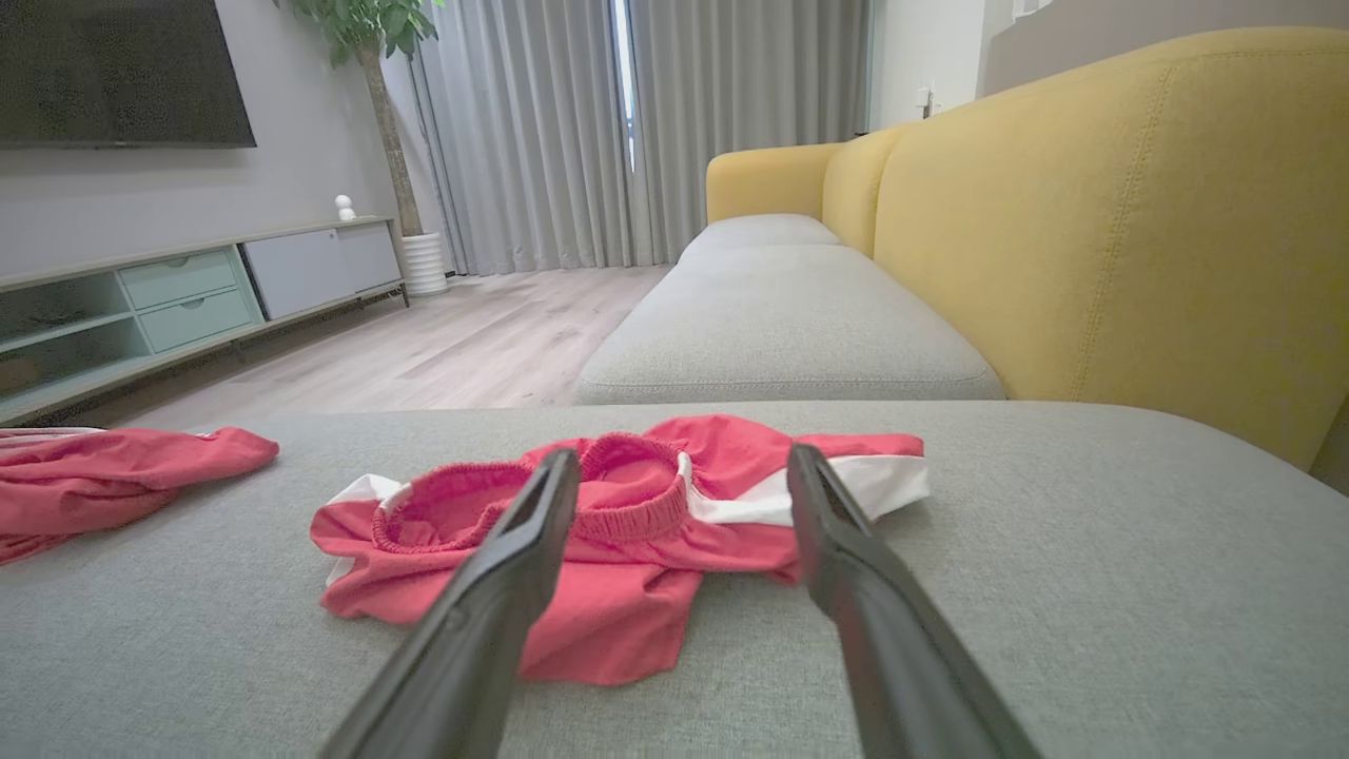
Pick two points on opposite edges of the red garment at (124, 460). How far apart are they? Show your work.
True size ≈ 6.3 cm
Edge pixels: (114, 430), (142, 515)
Size in the image = √((142 − 114)² + (515 − 430)²) = 89 px
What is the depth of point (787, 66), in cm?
313.1
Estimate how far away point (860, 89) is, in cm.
312.7
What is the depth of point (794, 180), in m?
2.586
